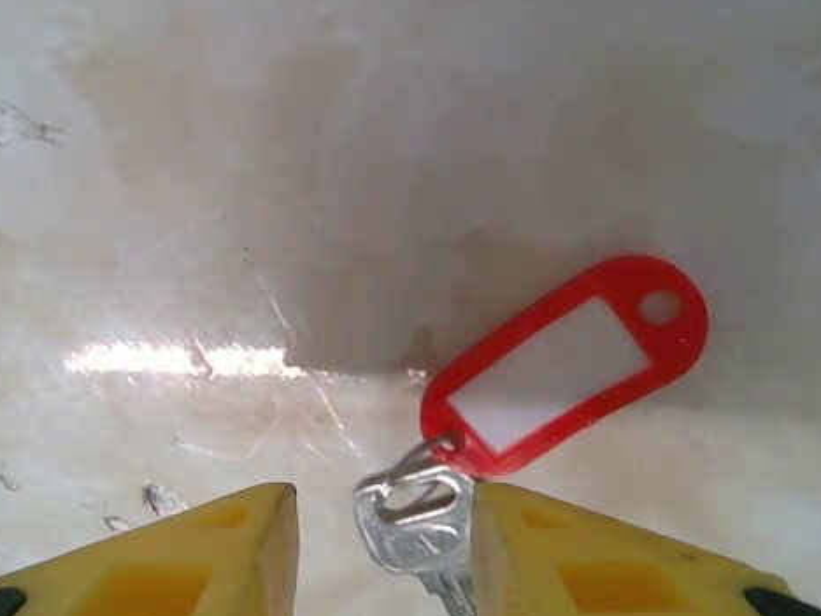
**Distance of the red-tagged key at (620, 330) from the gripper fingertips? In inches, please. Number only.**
1.8

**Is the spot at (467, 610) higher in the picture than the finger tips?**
no

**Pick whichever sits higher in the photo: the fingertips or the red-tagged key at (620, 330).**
the red-tagged key at (620, 330)

